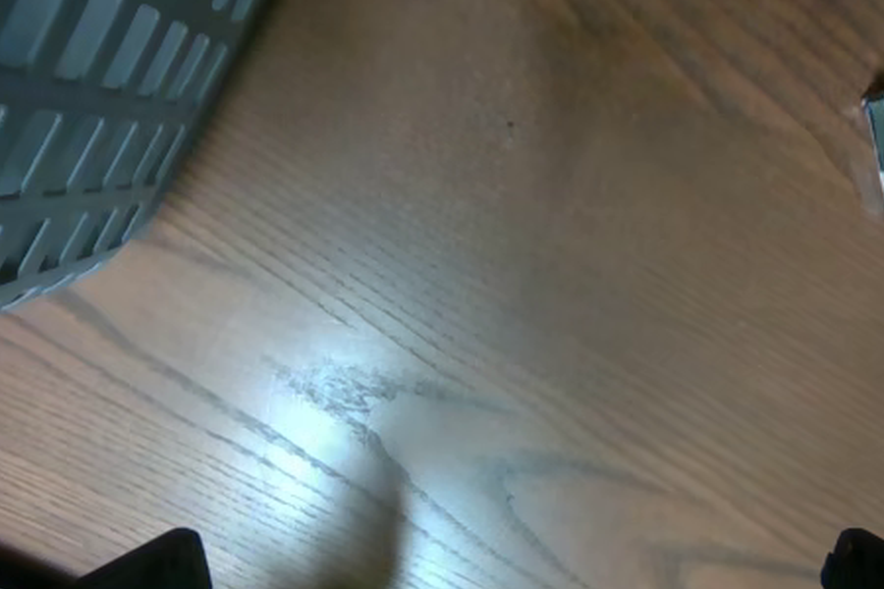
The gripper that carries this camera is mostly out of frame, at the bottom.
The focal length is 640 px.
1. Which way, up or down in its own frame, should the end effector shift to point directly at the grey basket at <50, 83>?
up
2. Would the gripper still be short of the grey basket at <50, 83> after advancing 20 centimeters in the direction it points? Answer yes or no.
no
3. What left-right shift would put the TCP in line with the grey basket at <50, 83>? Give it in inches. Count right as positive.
-4.5
